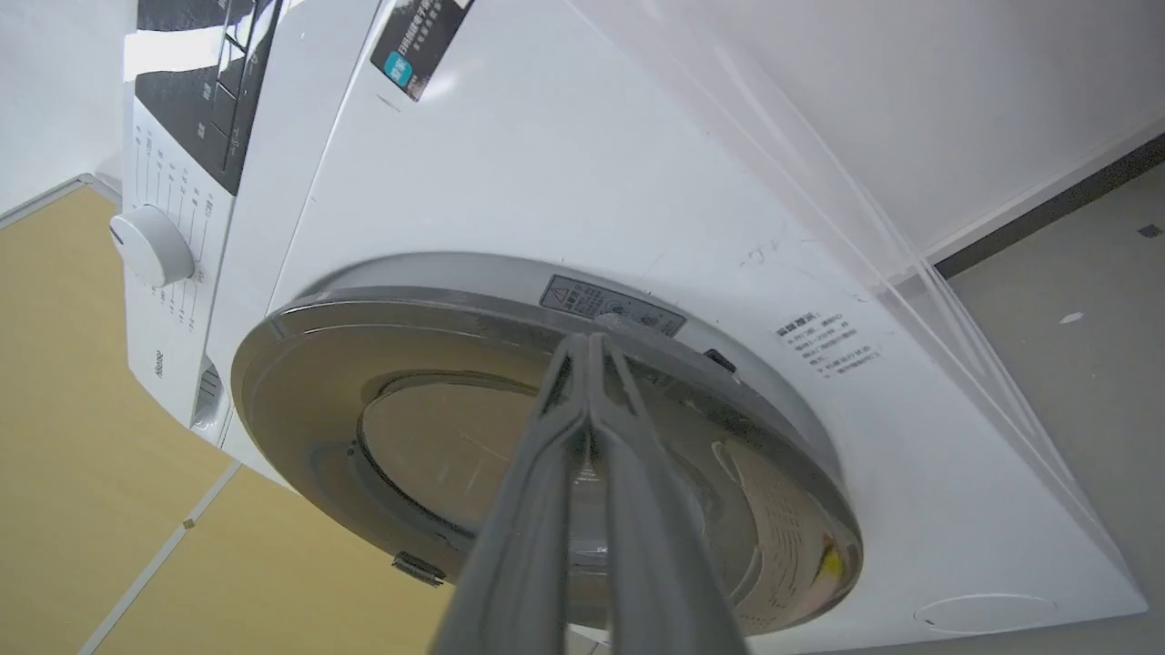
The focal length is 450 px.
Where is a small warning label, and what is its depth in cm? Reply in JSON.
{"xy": [612, 306], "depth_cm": 23.4}
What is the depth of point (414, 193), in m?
0.227
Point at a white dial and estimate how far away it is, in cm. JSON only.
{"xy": [149, 245], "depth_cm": 30.3}
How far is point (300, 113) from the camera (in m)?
0.216
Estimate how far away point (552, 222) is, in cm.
21.8
